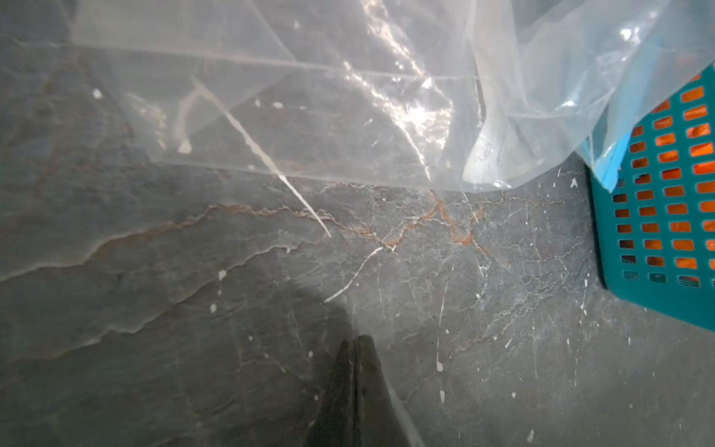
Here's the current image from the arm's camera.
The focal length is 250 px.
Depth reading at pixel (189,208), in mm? About 78 millimetres.
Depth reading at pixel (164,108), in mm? About 77 millimetres.
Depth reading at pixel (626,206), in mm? About 182 millimetres.
